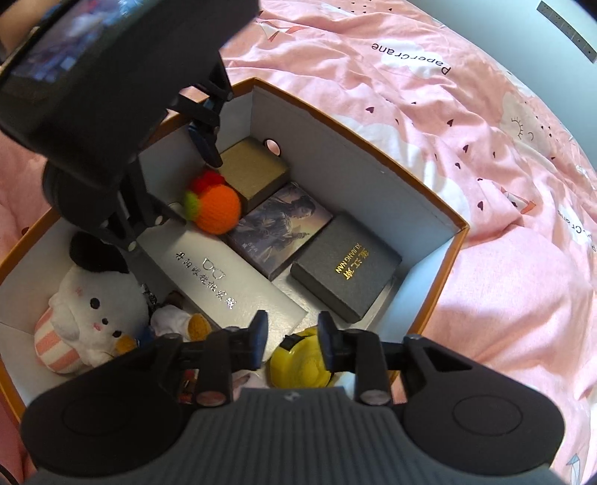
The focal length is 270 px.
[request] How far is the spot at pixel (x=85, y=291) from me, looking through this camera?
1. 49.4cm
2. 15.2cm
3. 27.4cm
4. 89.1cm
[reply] 2.
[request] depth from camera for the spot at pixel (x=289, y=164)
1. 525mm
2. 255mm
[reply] 2.
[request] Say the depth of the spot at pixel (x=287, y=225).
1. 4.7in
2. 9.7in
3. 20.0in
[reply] 2.
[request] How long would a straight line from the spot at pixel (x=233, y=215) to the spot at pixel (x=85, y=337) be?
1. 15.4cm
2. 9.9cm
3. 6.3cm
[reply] 1.
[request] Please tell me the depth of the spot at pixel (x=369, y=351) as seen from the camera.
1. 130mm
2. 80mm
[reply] 2.
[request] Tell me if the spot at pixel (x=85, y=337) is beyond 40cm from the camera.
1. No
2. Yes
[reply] 1.
